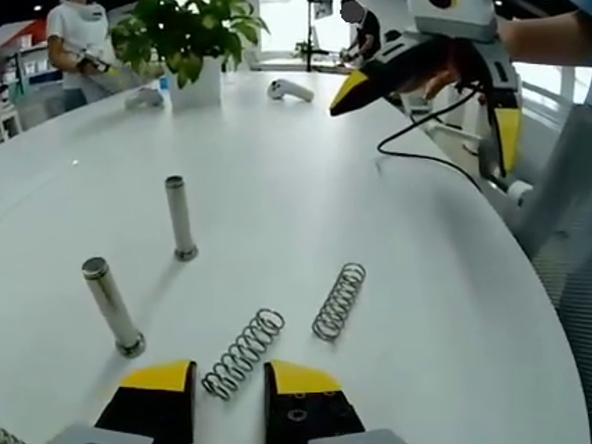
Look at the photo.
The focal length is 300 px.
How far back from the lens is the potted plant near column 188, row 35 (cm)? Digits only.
54
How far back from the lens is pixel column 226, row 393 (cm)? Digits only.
11
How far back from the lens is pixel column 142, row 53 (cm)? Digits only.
57
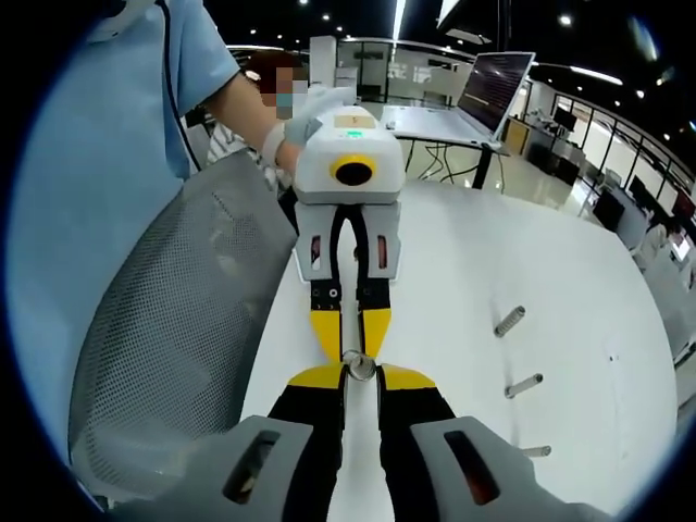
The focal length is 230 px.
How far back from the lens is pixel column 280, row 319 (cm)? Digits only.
27
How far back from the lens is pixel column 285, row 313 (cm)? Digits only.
27
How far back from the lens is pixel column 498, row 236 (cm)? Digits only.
40
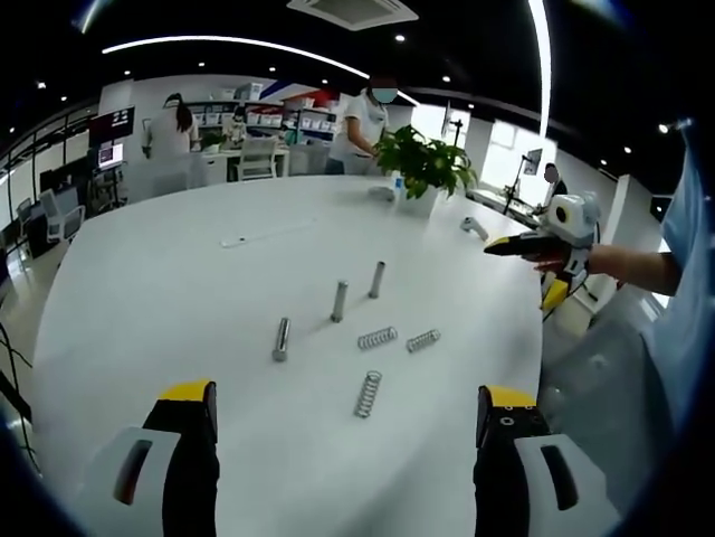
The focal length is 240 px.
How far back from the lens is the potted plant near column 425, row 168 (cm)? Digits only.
73
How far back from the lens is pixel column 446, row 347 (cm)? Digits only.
29
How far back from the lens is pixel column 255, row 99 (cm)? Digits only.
400
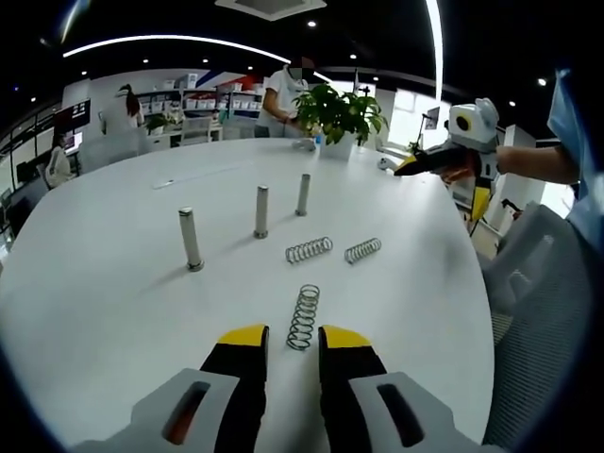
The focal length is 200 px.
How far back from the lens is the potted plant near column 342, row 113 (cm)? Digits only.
65
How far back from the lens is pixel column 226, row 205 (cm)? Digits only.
28
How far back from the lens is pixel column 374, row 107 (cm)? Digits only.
64
